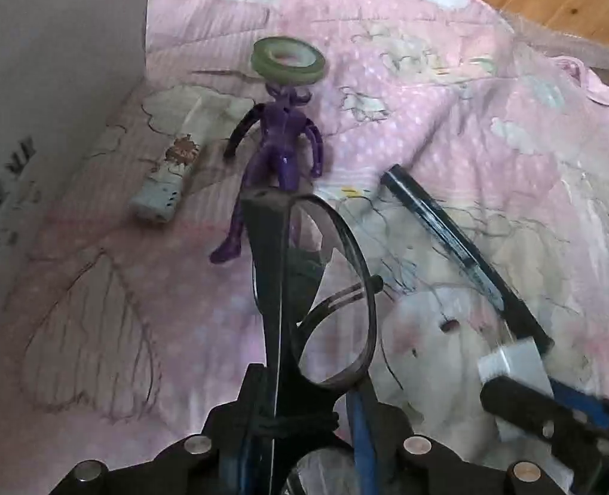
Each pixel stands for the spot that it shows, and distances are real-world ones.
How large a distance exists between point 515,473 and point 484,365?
9.9 cm

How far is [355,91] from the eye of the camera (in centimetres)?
23.2

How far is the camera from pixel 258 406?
0.083 metres

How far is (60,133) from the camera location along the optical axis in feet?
0.407

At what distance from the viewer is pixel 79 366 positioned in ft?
0.381

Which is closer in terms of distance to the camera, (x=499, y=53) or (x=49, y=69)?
(x=49, y=69)

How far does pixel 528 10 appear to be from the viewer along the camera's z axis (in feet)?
1.402

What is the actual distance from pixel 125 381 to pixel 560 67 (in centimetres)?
74.1

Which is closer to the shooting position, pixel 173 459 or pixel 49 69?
pixel 173 459

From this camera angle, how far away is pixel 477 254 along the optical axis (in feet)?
0.604

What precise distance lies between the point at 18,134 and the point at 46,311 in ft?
0.233

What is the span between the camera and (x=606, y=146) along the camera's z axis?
15.41 inches

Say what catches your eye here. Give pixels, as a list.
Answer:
- glasses (301, 354)

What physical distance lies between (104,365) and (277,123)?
0.138 m

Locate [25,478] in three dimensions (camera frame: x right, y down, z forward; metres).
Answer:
(-0.108, 0.085, 0.088)

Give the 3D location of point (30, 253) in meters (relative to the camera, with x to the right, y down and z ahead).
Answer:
(-0.119, 0.000, 0.127)

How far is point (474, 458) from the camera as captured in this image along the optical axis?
0.141m

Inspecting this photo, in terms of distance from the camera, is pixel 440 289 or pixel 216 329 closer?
pixel 216 329
